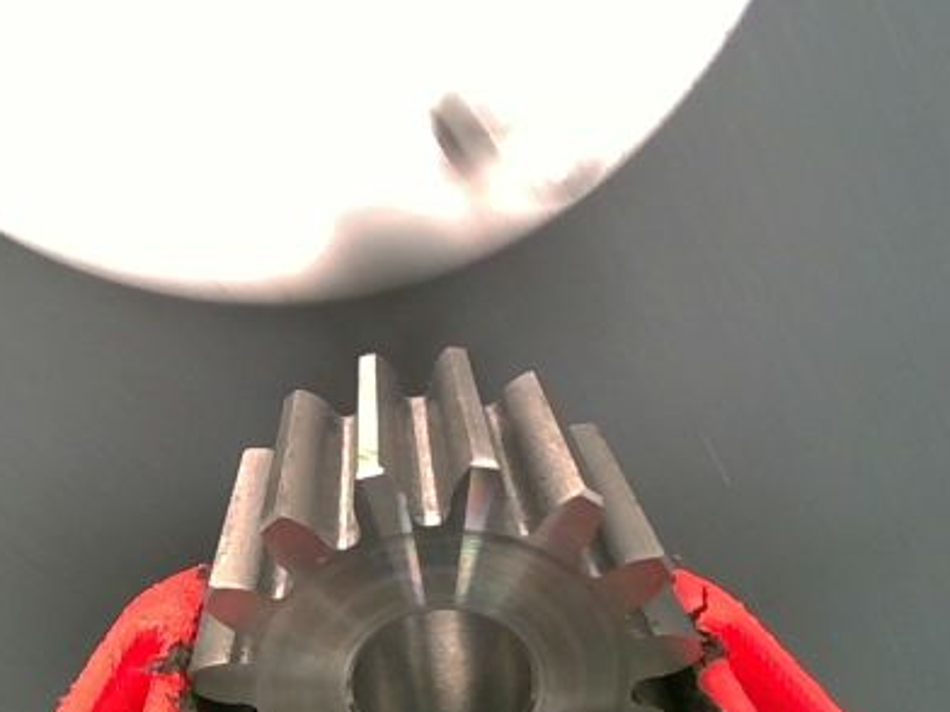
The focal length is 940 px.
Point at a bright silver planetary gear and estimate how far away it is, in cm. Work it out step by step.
Location: (444, 616)
Edges: (254, 706), (638, 508)
Size in the image = √((638 − 254)² + (706 − 508)²) = 432 px
True size ≈ 3.6 cm
Distance from the camera = focal length × true size / size in the image = 940 × 3.6 / 432 = 7.8 cm
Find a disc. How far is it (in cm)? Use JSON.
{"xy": [321, 83], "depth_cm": 11.5}
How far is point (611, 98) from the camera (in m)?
0.118
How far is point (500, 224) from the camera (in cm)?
12.6
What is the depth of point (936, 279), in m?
0.134
